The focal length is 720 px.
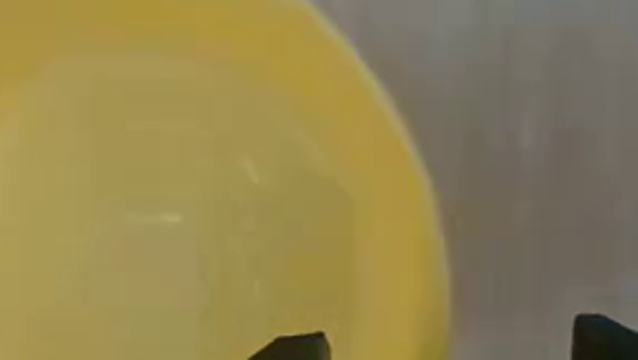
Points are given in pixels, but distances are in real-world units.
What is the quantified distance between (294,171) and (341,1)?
35 mm

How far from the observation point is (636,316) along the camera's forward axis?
0.463 feet

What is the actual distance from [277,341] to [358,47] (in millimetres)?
71

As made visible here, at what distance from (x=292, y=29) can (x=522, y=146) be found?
0.170 feet

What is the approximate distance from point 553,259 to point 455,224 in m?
0.021

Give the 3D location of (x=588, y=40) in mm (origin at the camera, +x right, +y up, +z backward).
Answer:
(53, 28, -139)

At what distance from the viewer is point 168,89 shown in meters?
0.149

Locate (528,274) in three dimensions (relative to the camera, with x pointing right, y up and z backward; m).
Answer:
(0.043, -0.020, -0.144)

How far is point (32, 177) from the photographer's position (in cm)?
15.5

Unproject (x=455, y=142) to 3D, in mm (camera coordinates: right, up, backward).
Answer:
(28, 8, -144)

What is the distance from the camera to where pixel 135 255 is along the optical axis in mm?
154

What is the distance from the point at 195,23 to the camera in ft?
0.453

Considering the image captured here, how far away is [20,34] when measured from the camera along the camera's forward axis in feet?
0.455

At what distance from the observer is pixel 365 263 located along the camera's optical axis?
0.145m

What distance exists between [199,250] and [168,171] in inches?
0.70

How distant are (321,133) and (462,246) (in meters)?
0.037

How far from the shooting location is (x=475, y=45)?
0.142 metres

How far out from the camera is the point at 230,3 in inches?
5.09
